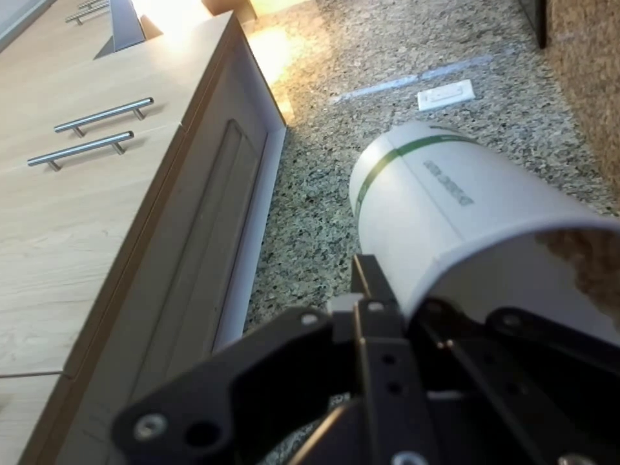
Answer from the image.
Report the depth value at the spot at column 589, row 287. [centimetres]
16.9
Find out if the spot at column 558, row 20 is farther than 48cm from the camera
Yes.
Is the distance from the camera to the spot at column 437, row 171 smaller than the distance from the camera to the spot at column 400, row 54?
Yes.
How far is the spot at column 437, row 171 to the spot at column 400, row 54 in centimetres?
125.5
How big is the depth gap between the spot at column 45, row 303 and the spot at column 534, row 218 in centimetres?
39.3
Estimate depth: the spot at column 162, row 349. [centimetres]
59.7
